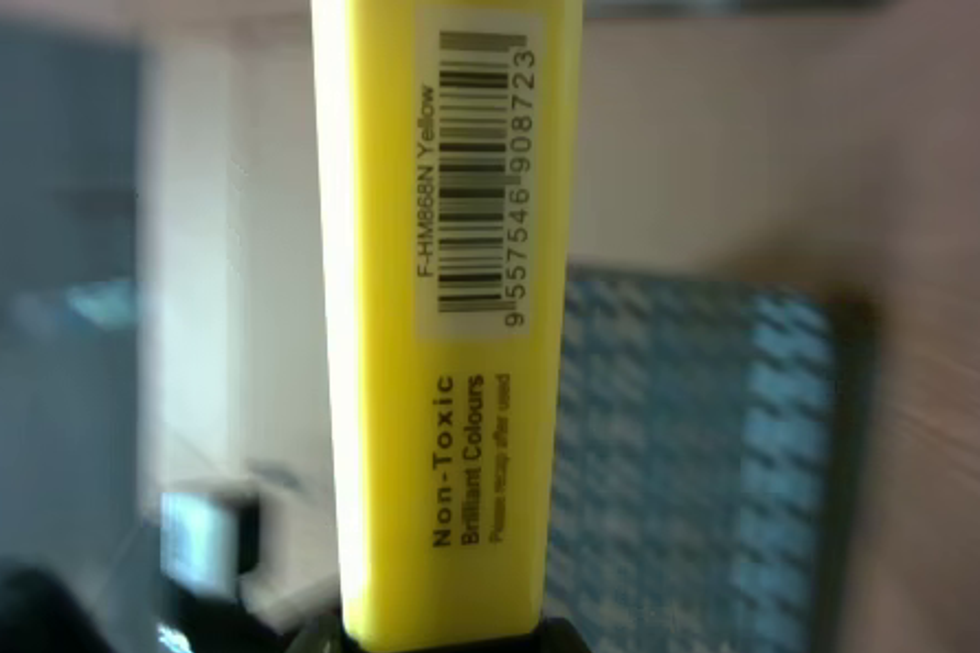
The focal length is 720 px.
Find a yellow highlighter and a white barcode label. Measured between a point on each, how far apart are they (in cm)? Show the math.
Yellow highlighter: at (447, 75), depth ≈ 6.7 cm
White barcode label: at (475, 42), depth ≈ 6.7 cm
Gap in the image plane ≈ 0.4 cm
Depth gap = 6.7 - 6.7 = 0.0 cm
Total distance = √(gap in the image plane² + depth gap²) = √(0.4² + 0.0²) = 0.4 cm
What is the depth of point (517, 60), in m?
0.07
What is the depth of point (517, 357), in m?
0.07
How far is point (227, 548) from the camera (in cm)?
30.2
